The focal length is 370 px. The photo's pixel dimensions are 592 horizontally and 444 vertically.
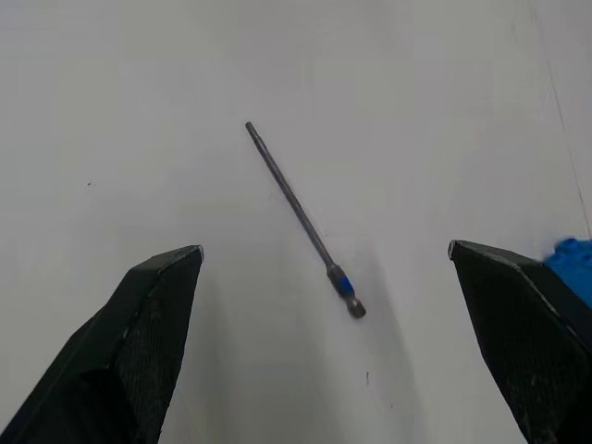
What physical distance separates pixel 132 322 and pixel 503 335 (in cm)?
7.4

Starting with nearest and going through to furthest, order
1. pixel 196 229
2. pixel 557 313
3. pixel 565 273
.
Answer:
pixel 557 313 < pixel 196 229 < pixel 565 273

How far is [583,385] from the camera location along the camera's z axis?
2.20 inches

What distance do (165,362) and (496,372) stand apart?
7.1cm

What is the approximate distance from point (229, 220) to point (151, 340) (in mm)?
82

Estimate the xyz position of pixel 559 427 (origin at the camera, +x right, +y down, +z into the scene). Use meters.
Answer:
(0.045, 0.035, 0.061)

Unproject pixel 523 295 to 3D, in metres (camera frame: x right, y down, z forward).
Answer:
(0.045, 0.014, 0.069)

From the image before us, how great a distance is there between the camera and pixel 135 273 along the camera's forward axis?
7.5cm

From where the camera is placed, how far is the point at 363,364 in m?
0.16

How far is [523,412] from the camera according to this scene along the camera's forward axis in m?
0.07

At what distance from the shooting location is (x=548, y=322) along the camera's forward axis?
0.06m

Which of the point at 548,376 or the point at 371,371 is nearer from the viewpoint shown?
the point at 548,376

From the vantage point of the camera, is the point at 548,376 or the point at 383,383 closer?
the point at 548,376

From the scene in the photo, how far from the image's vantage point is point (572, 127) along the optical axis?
26.5cm

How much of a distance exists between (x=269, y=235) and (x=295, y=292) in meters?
0.03

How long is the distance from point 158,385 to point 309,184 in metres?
0.11

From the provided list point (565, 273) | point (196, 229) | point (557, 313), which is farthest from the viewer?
point (565, 273)

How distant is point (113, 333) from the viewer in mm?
60

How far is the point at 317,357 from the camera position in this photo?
0.15 meters

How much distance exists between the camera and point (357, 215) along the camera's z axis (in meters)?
0.17

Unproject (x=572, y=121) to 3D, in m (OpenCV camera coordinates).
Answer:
(0.208, -0.075, 0.266)

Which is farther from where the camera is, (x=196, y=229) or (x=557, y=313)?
(x=196, y=229)
